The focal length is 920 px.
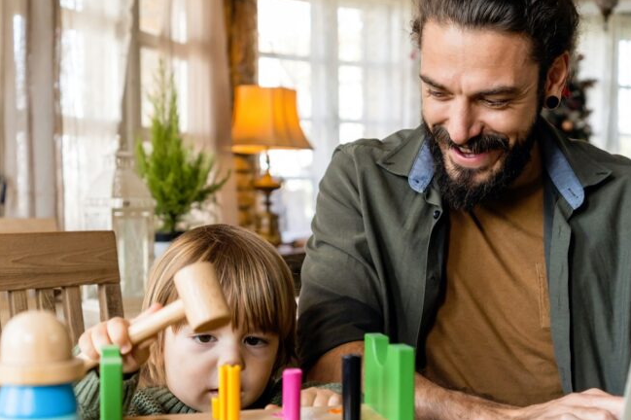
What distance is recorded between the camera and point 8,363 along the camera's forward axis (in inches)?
20.9

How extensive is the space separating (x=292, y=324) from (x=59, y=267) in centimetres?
34

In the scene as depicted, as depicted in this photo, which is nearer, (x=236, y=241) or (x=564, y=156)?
(x=236, y=241)

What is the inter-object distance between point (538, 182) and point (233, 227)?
56 centimetres

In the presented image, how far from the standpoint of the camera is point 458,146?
145cm

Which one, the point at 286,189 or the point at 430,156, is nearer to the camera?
the point at 430,156

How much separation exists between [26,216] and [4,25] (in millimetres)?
640

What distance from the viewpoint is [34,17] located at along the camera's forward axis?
3.32 m

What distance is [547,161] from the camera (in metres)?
1.56

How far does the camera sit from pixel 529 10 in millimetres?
1475

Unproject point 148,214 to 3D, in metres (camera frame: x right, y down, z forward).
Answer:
(-0.47, 0.01, 2.63)

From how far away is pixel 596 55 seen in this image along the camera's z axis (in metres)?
6.49

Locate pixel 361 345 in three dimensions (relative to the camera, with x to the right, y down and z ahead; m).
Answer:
(0.07, 0.20, 1.32)

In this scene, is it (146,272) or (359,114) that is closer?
(146,272)

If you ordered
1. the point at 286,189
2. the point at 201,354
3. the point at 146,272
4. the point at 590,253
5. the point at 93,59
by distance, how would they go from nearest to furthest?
the point at 201,354
the point at 590,253
the point at 146,272
the point at 93,59
the point at 286,189

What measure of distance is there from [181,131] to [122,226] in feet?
7.06

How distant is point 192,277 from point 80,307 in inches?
34.2

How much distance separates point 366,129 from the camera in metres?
6.11

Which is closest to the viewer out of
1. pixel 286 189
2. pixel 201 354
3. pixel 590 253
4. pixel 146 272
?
pixel 201 354

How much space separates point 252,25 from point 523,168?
416cm

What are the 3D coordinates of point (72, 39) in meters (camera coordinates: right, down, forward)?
(-0.94, -0.66, 3.62)

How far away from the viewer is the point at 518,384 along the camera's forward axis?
149 centimetres

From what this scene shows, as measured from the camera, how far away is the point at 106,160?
3731 millimetres
